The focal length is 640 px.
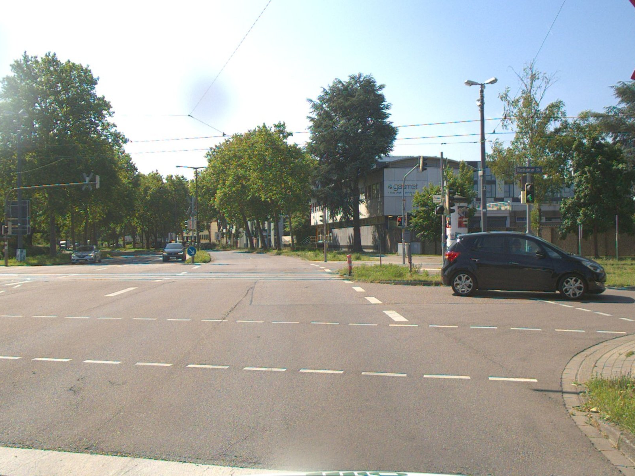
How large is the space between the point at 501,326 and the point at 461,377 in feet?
14.1

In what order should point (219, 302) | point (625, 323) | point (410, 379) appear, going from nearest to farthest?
1. point (410, 379)
2. point (625, 323)
3. point (219, 302)

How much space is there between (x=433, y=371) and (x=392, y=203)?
60.0m

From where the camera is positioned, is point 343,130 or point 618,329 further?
point 343,130

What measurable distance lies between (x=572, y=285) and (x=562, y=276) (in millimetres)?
298

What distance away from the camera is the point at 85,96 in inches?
2369

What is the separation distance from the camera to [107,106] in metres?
60.8

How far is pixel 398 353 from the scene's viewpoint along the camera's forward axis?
854cm

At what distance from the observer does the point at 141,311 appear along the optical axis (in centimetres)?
1352

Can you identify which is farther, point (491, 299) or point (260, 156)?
point (260, 156)

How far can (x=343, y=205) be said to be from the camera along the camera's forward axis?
214 feet

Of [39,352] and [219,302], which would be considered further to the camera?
[219,302]

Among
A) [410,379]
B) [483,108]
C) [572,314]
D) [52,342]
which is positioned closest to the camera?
[410,379]

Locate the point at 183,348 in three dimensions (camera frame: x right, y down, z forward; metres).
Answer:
(-1.87, 1.46, 8.97)

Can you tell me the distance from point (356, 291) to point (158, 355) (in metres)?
9.88

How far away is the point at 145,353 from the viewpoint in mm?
8644

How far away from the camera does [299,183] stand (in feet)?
212

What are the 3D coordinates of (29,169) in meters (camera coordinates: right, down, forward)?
(-23.89, -5.38, 53.37)

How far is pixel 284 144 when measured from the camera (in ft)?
215

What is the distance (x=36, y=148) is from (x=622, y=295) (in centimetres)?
5610

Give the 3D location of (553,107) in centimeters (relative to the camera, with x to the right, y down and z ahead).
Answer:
(1720, -911, 4662)

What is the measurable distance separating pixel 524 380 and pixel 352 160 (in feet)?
199

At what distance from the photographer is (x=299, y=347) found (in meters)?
9.03
